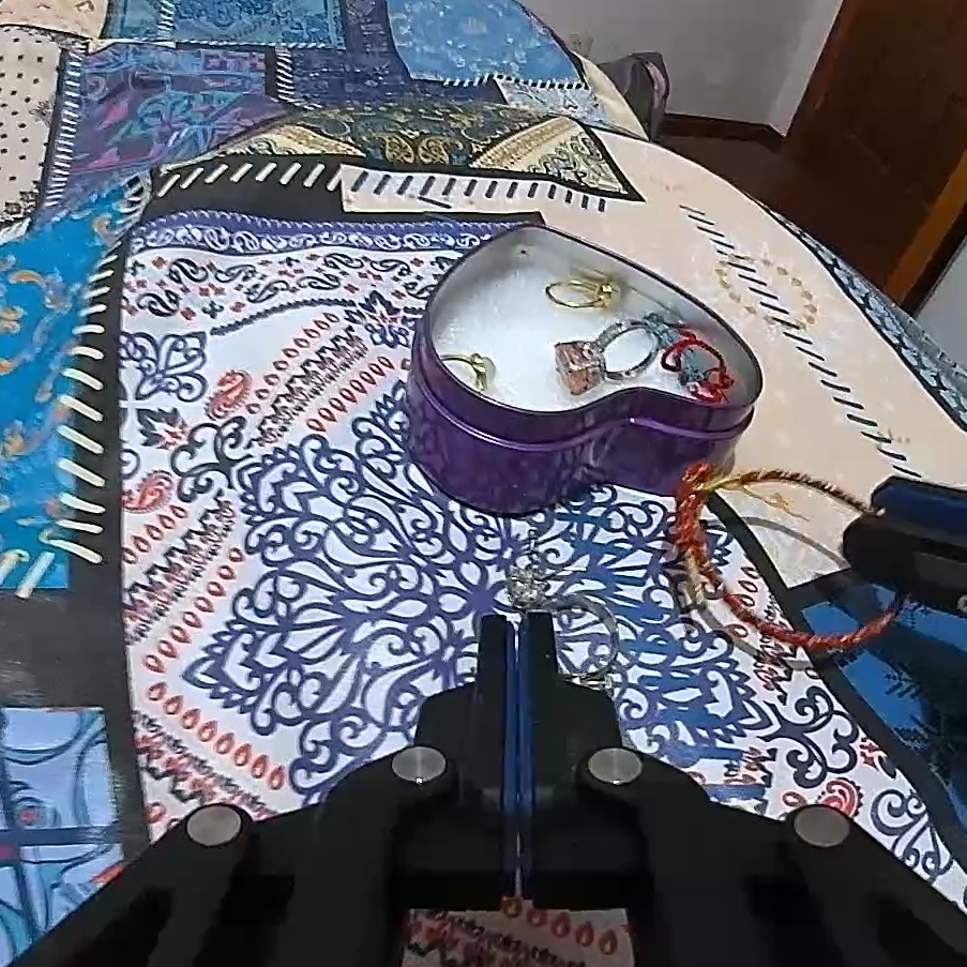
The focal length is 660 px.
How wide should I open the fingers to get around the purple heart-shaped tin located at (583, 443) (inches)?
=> 3.5 in
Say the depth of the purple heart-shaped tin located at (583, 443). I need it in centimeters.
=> 16.2 cm
